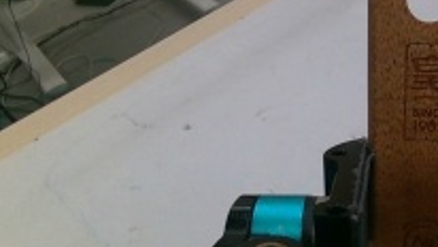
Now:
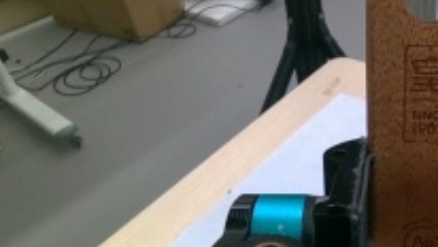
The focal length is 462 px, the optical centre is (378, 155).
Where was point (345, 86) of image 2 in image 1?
out of view
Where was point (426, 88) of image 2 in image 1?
moved
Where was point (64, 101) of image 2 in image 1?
out of view
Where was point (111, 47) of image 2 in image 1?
out of view
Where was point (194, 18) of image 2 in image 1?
out of view
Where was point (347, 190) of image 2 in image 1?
on the gripper
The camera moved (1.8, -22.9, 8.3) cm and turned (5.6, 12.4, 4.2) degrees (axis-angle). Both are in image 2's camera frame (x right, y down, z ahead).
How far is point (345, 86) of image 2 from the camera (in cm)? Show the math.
Same point in image 1: out of view, so can't triangulate
Estimated depth ~ 60.6 cm
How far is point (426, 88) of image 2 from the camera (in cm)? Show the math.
Same point in image 1: it moved, so can't triangulate
Estimated depth ~ 9.1 cm
